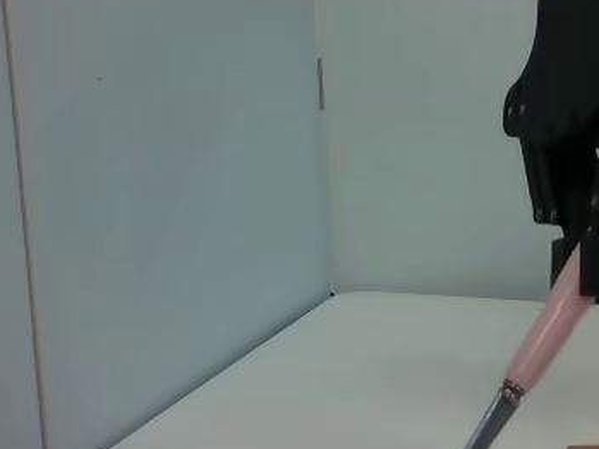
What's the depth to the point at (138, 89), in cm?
60.8 centimeters

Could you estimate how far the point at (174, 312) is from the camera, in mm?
653 millimeters

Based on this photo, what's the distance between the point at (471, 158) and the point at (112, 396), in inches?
14.7 inches

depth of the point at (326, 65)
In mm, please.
857 millimeters

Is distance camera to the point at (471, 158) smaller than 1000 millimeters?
yes

